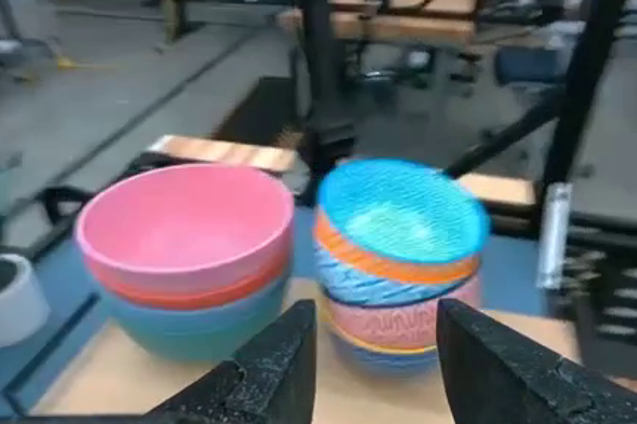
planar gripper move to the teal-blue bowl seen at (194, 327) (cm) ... 10.6 left, then 11.3 down
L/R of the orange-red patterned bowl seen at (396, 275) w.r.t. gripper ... right
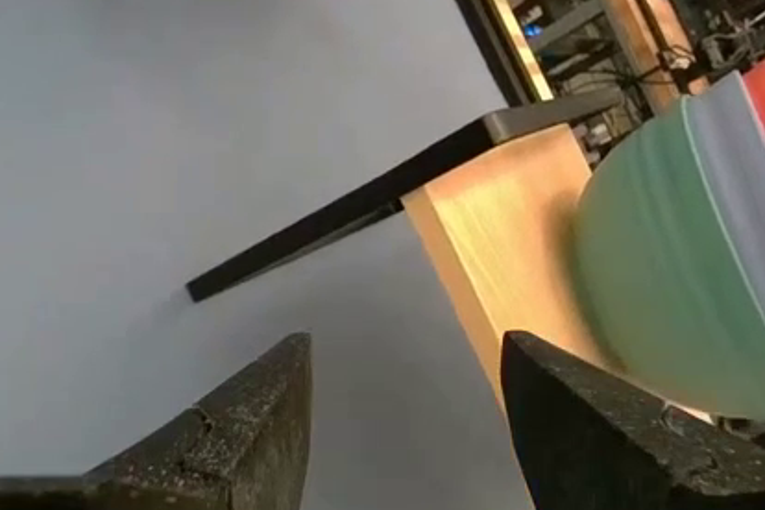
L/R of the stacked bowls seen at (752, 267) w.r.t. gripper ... right
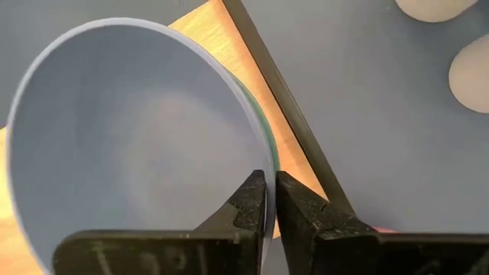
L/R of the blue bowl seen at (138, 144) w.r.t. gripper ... left
